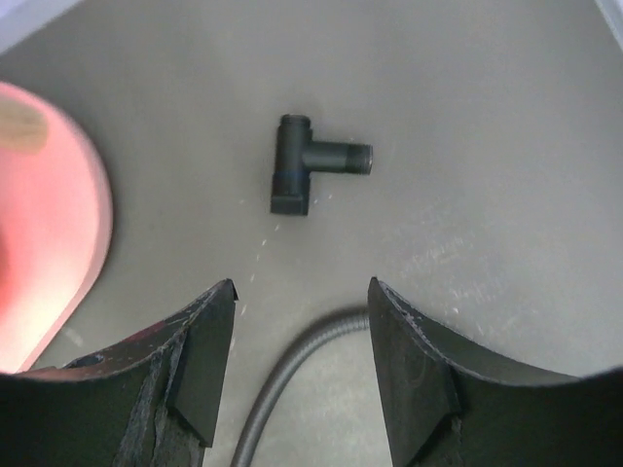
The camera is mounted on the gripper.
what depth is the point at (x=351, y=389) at The depth is 26.8cm.
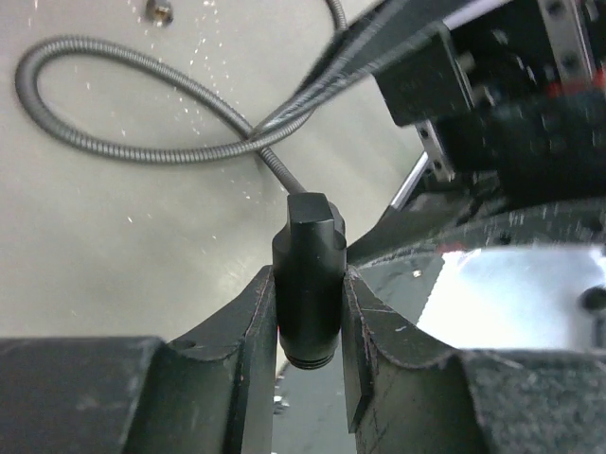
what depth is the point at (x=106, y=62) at The depth is 32.8cm.
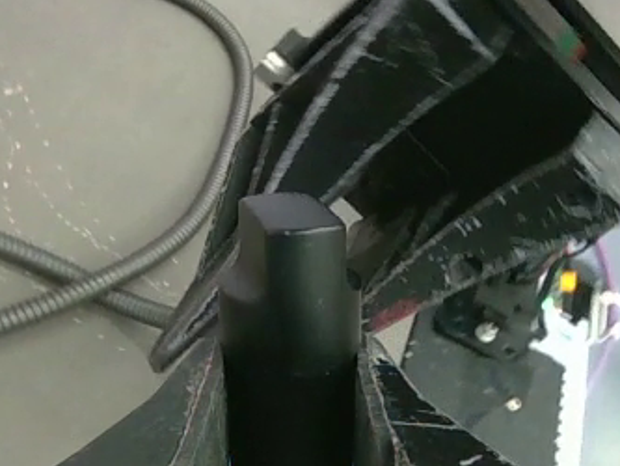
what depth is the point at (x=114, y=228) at The depth is 45.1cm.
